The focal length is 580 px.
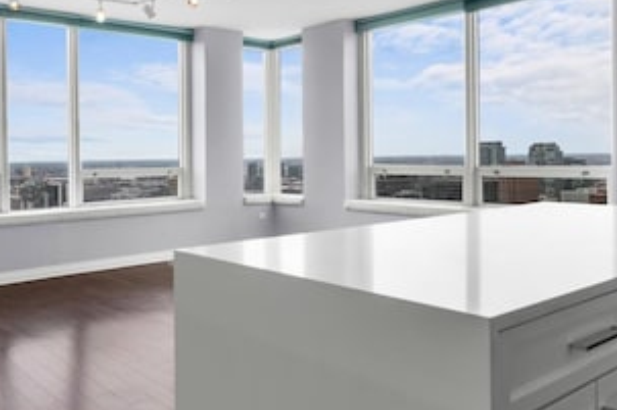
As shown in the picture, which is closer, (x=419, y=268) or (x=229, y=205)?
(x=419, y=268)

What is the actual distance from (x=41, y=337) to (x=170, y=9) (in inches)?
142

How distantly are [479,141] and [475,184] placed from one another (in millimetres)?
423

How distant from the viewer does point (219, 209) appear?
7.05m

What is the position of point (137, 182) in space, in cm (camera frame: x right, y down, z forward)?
(-199, -26, 651)

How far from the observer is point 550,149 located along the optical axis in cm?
571

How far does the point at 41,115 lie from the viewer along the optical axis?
5.57 metres

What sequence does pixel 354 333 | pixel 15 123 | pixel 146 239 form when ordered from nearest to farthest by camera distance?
pixel 354 333 < pixel 15 123 < pixel 146 239

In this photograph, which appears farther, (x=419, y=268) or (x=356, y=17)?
(x=356, y=17)

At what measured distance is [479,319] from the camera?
1117 millimetres

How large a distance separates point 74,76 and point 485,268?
17.6 ft

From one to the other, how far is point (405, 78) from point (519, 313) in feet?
18.9

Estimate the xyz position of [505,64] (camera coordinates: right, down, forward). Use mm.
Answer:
(1751, -1331, 5932)

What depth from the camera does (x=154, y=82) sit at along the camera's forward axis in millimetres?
6597

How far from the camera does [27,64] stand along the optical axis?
5424 mm

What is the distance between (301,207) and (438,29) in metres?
2.52

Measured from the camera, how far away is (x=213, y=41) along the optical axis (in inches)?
267

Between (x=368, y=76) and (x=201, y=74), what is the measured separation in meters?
1.93

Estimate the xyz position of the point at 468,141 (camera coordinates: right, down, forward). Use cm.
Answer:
(150, -64, 624)

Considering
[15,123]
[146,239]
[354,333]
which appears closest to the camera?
[354,333]

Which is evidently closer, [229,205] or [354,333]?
[354,333]

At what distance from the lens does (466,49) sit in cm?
615

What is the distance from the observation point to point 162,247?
6542 mm
